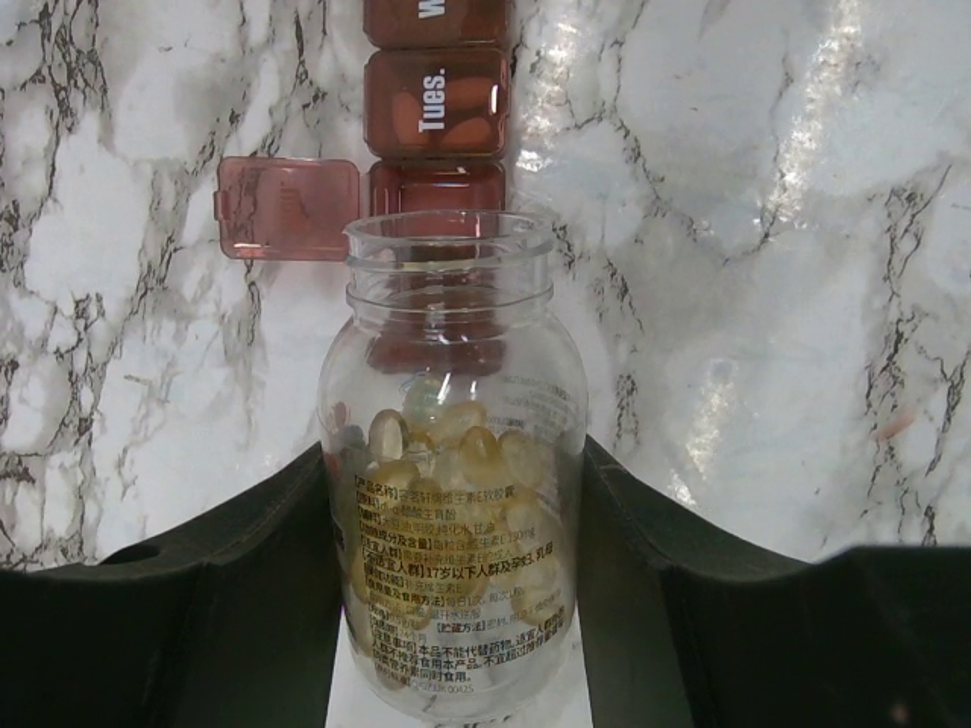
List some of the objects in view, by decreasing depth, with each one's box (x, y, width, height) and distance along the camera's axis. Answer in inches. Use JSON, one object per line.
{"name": "red weekly pill organizer", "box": [215, 0, 296, 262], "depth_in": 6.3}
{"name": "yellow softgel capsule", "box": [511, 588, 50, 38], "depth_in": 4.2}
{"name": "yellow softgel capsule", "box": [517, 557, 43, 35], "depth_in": 4.1}
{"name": "yellow softgel capsule", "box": [502, 488, 61, 63], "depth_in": 3.9}
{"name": "yellow softgel capsule", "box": [498, 429, 47, 59], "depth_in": 3.8}
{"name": "yellow softgel capsule", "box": [370, 460, 50, 40], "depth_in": 3.7}
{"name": "yellow softgel capsule", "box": [369, 410, 39, 54], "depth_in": 3.7}
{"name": "yellow softgel capsule", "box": [458, 426, 52, 64], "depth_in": 3.7}
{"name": "yellow softgel capsule", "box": [428, 400, 59, 46], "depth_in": 3.6}
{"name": "yellow softgel capsule", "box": [402, 375, 46, 53], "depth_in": 3.6}

